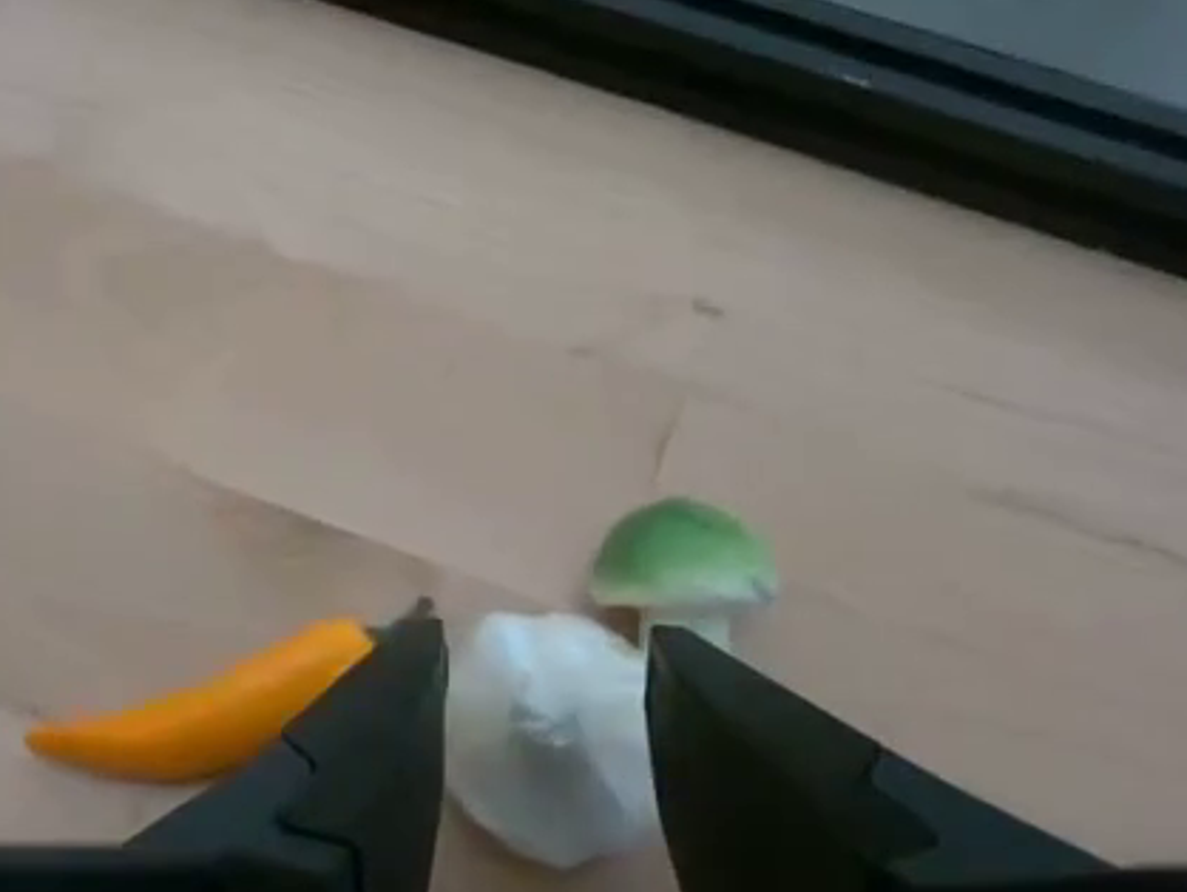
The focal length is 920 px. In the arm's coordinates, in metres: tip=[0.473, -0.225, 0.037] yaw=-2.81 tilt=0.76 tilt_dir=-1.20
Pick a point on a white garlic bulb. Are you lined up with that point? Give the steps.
White garlic bulb: at (546, 728)
Spot straight below the gripper: (549, 690)
Error right in the image ≈ -0.001 m
Error up in the image ≈ -0.005 m
Image right, in the arm's axes = (cos(yaw), sin(yaw)) = (cos(-2.81), sin(-2.81)) = (-0.946, -0.326)
Image up, in the arm's axes = (-sin(yaw), cos(yaw)) = (0.326, -0.946)
Move = error right × image right + error up × image up = -0.001 × (-0.946, -0.326) + (-0.005) × (0.326, -0.946) = (-0.001, 0.005) m
Goal = tip + move = (0.473, -0.225) + (-0.001, 0.005) = (0.472, -0.220) m
Distance to move = √((-0.001)² + 0.005²) = 0.005 m
Lined up (within 0.02 m)? 0.005 < 0.02, so yes
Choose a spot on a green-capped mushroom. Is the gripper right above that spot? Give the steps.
Green-capped mushroom: at (680, 561)
Spot straight below the gripper: (549, 690)
Error right in the image ≈ 0.019 m
Error up in the image ≈ 0.019 m
Image right, in the arm's axes = (cos(yaw), sin(yaw)) = (cos(-2.81), sin(-2.81)) = (-0.946, -0.326)
Image up, in the arm's axes = (-sin(yaw), cos(yaw)) = (0.326, -0.946)
Move = error right × image right + error up × image up = 0.019 × (-0.946, -0.326) + 0.019 × (0.326, -0.946) = (-0.012, -0.024) m
Goal = tip + move = (0.473, -0.225) + (-0.012, -0.024) = (0.461, -0.249) m
Distance to move = √((-0.012)² + (-0.024)²) = 0.027 m
Lined up (within 0.02 m)? 0.027 ≥ 0.02, so no
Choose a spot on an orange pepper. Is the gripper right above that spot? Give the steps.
Orange pepper: at (208, 703)
Spot straight below the gripper: (549, 690)
Error right in the image ≈ -0.050 m
Error up in the image ≈ -0.001 m
Image right, in the arm's axes = (cos(yaw), sin(yaw)) = (cos(-2.81), sin(-2.81)) = (-0.946, -0.326)
Image up, in the arm's axes = (-sin(yaw), cos(yaw)) = (0.326, -0.946)
Move = error right × image right + error up × image up = -0.050 × (-0.946, -0.326) + (-0.001) × (0.326, -0.946) = (0.047, 0.017) m
Goal = tip + move = (0.473, -0.225) + (0.047, 0.017) = (0.520, -0.208) m
Distance to move = √(0.047² + 0.017²) = 0.050 m
Lined up (within 0.02 m)? 0.050 ≥ 0.02, so no
